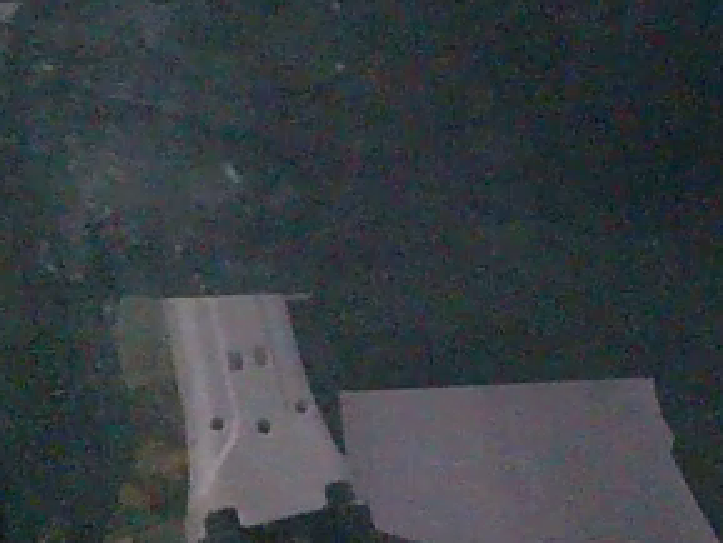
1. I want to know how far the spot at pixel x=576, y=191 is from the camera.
2.7 in
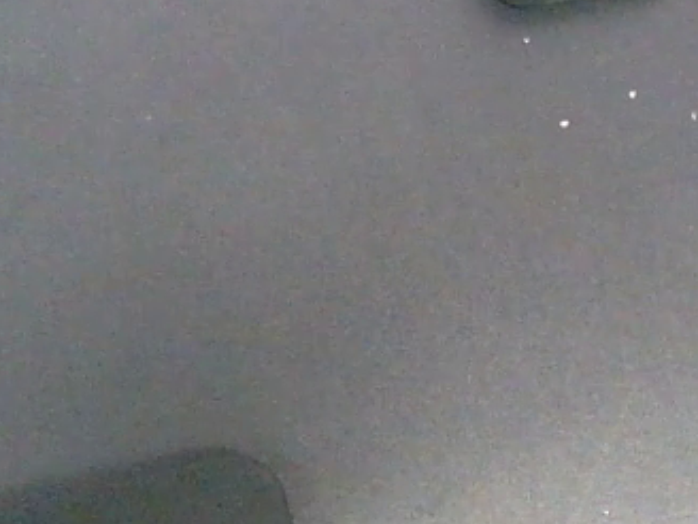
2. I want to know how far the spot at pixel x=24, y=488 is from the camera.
8.7 in
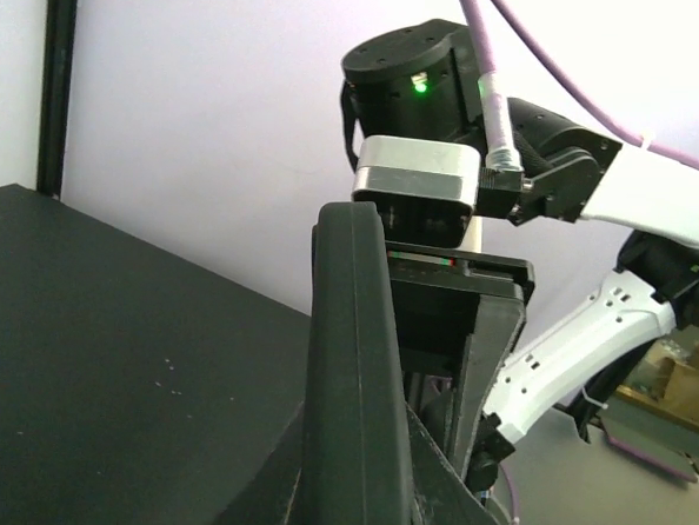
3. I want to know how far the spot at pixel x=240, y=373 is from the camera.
23.3 in
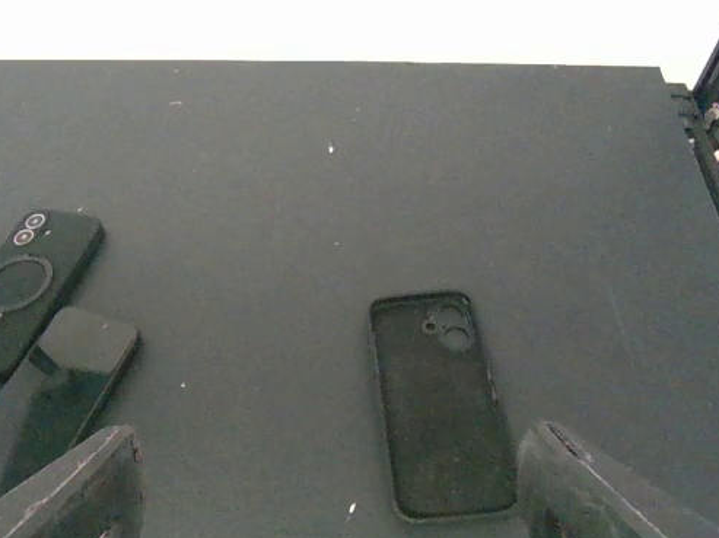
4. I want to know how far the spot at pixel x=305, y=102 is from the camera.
21.9 in
